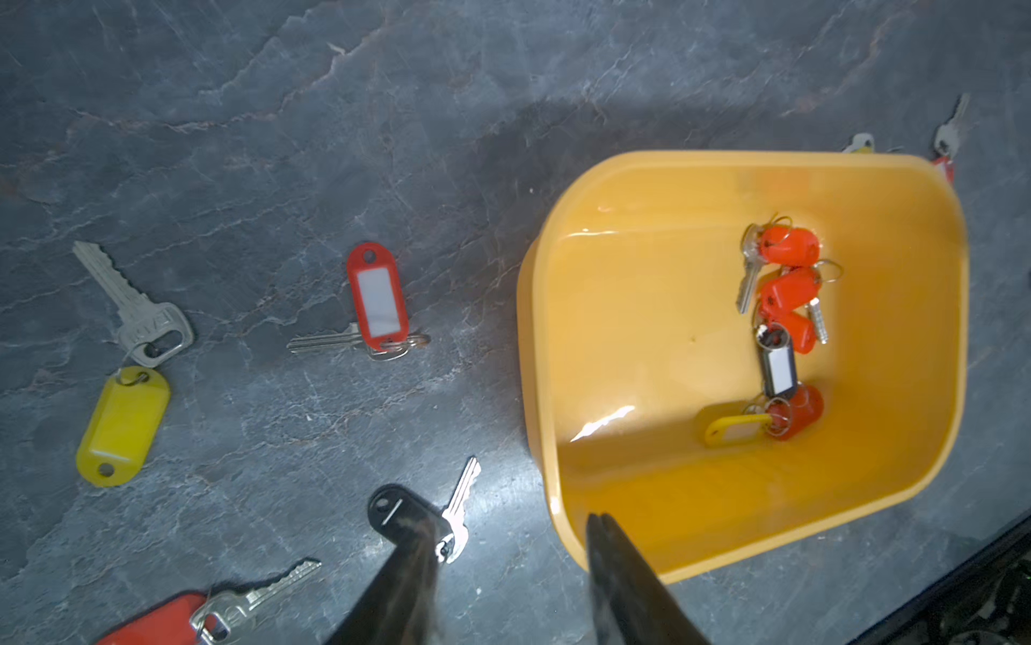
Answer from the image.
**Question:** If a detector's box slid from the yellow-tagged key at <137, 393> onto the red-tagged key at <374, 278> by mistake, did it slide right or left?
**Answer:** Right

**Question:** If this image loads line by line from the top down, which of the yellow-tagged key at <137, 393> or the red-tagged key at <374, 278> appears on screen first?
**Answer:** The red-tagged key

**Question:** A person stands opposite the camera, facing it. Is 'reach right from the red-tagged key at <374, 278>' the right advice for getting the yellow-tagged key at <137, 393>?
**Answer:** Yes

